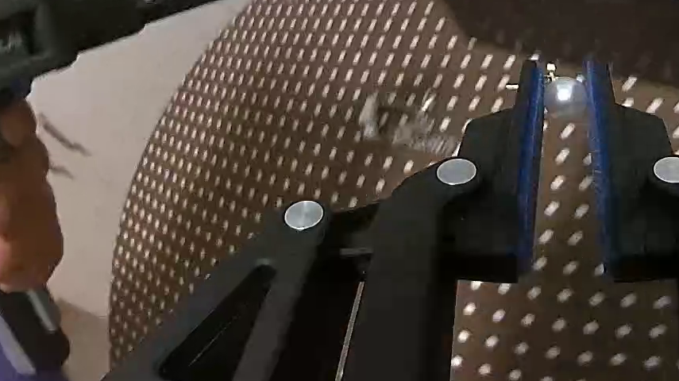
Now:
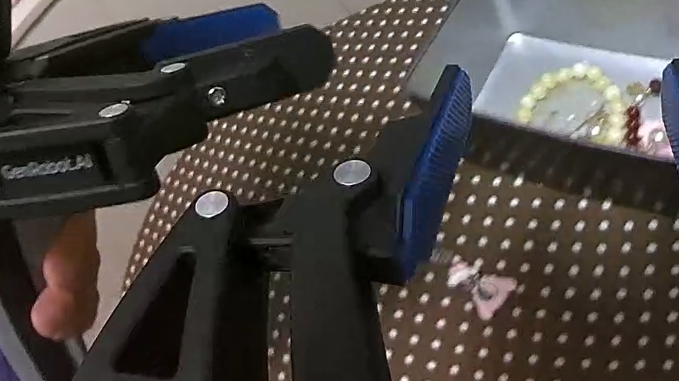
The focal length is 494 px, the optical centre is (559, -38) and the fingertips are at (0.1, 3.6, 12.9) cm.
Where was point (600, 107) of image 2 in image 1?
out of view
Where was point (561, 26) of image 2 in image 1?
out of view
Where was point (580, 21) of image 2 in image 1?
out of view
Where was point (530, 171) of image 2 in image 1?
[545, 48]
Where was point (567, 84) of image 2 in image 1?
out of view
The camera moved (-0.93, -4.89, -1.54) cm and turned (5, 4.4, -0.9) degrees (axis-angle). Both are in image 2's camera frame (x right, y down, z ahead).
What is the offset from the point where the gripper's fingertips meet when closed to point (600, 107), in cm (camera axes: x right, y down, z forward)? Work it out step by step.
In image 1: out of view, so can't triangulate
Estimated depth ≈ 26.0 cm
Right of the camera ≈ 2.3 cm
Down from the camera ≈ 7.9 cm
Offset = (right, down, depth) − fingertips = (2.3, 7.9, 26.0) − (0.1, 3.6, 12.9) = (2.2, 4.3, 13.1) cm
Between the fingers? no
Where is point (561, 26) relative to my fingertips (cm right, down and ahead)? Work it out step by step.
In image 1: out of view, so can't triangulate
Estimated depth ≈ 29.3 cm
Right of the camera = (x − centre x) × depth ÷ focal length = (561 − 559) × 29.3 ÷ 494 = 0.1 cm
Down from the camera = (y − centre y) × depth ÷ focal length = (26 − (-38)) × 29.3 ÷ 494 = 3.8 cm
Offset = (right, down, depth) − fingertips = (0.1, 3.8, 29.3) − (0.1, 3.6, 12.9) = (0.0, 0.2, 16.4) cm
Between the fingers? no
